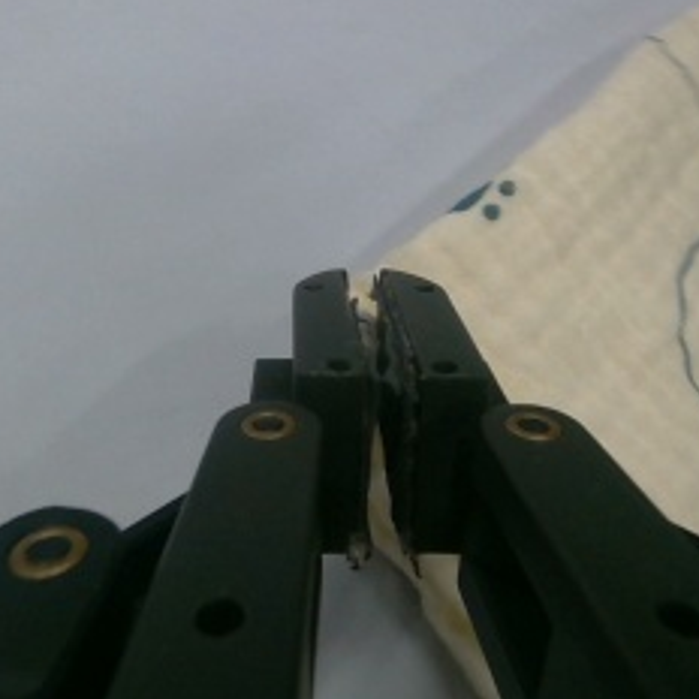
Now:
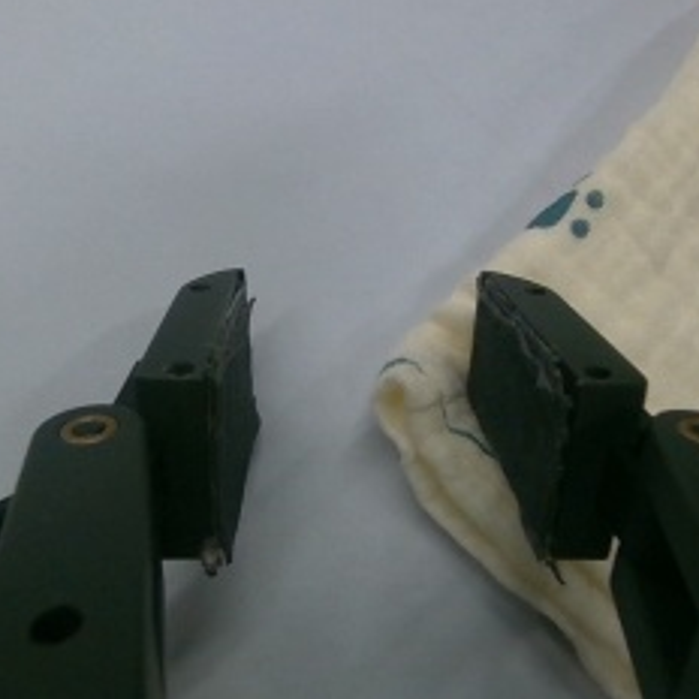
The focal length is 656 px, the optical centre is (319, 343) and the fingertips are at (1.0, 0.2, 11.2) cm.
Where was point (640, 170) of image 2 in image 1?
[552, 165]
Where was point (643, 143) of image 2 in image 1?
[557, 141]
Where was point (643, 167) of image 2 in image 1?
[555, 162]
